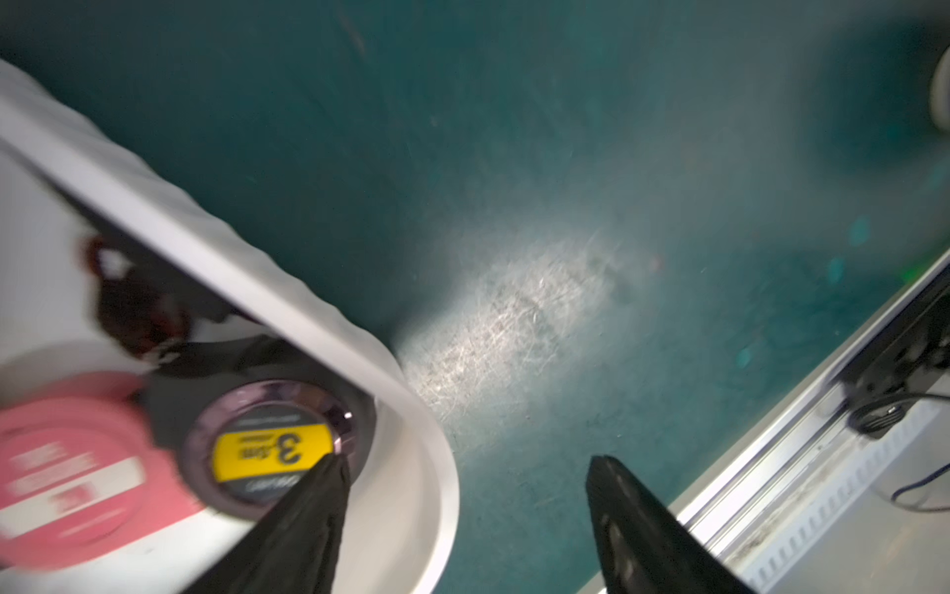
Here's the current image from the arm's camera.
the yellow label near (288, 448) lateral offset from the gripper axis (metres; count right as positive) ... -0.059
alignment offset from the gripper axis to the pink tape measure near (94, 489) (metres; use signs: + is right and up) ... (-0.123, -0.016)
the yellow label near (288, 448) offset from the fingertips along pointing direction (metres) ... 0.012
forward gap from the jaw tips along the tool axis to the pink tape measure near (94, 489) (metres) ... 0.007
